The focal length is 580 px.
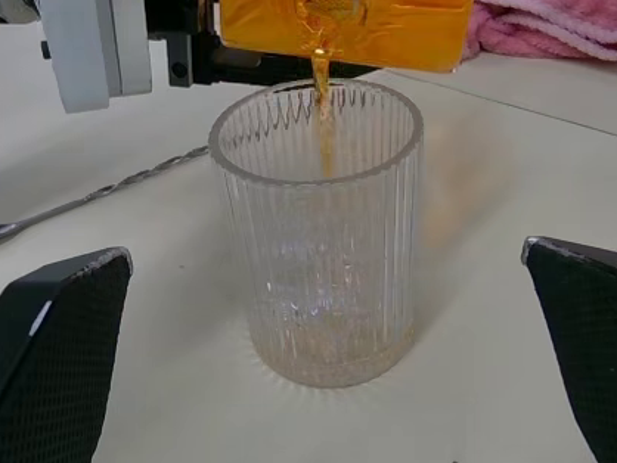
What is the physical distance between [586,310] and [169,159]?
285 millimetres

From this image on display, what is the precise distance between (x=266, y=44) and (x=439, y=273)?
0.12m

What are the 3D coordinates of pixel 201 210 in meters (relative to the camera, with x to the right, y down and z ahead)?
(-0.057, -0.012, 0.305)

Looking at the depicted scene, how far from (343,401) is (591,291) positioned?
0.14 m

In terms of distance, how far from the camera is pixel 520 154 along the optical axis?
324mm

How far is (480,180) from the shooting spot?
307mm

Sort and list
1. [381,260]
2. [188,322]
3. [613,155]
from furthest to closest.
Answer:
[613,155], [188,322], [381,260]

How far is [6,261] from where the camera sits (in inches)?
11.13

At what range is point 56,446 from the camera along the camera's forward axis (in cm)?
6.9

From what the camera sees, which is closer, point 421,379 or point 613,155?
point 421,379

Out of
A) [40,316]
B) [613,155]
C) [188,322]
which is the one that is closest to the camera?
[40,316]

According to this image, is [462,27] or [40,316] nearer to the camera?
[40,316]

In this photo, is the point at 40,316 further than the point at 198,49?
No

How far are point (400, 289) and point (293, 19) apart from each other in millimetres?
97

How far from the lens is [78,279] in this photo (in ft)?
0.26

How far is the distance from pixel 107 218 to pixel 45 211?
0.04m

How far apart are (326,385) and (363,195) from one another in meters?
0.09

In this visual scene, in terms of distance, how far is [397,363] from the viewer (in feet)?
0.74

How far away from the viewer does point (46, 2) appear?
17.1 centimetres

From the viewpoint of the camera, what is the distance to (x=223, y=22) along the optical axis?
19.3cm

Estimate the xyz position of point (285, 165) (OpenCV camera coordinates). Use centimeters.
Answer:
(-0.8, -2.4, 21.2)

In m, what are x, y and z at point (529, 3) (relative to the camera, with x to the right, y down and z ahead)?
(0.149, -0.154, 0.395)

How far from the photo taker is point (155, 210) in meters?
0.31
